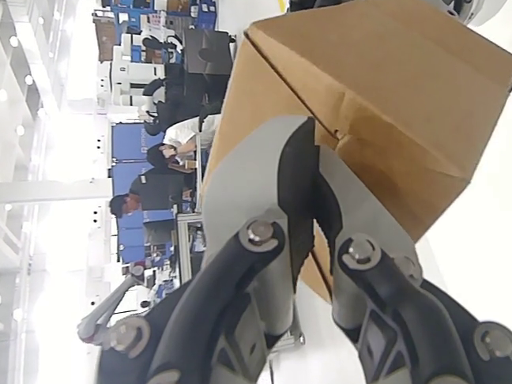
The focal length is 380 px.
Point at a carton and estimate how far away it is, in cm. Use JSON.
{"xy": [387, 87], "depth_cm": 12.0}
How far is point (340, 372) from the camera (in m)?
2.456
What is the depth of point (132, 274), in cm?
327.8
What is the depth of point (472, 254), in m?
0.592
